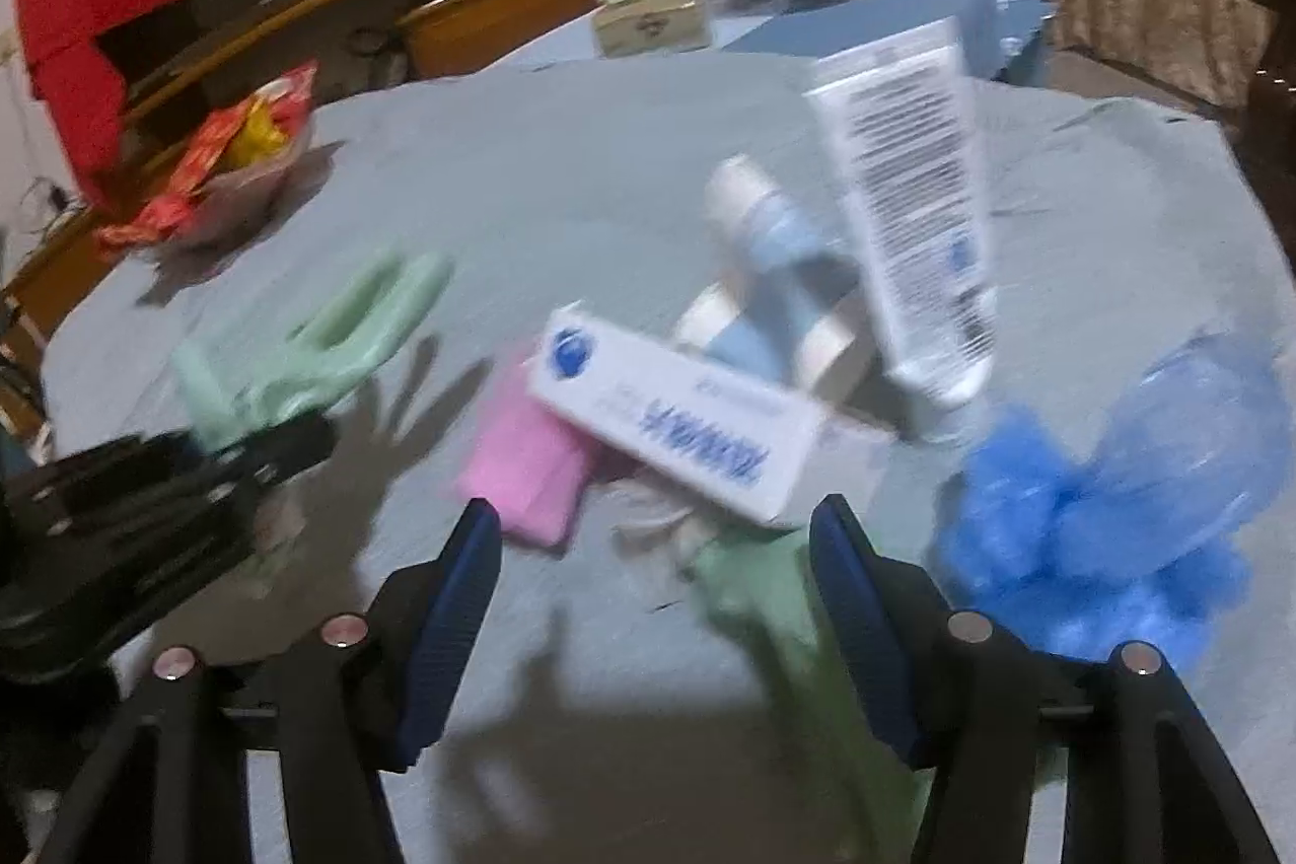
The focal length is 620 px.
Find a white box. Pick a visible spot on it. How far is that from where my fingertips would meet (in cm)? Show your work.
Where the fingertips would meet: pixel (661, 517), depth ≈ 12.9 cm
White box: pixel (759, 448), depth ≈ 13.7 cm
Ahead = object depth - fingertip depth = 13.7 - 12.9 = 0.8 cm
Right of the fingertips ≈ 2.2 cm
Down from the fingertips ≈ -1.3 cm
Distance = √(ahead² + right² + down²) = √(0.8² + 2.2² + (-1.3)²) = 2.7 cm
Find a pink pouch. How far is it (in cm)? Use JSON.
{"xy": [528, 461], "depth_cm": 19.8}
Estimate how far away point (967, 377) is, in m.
0.180
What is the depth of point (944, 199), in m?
0.158
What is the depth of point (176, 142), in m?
1.068
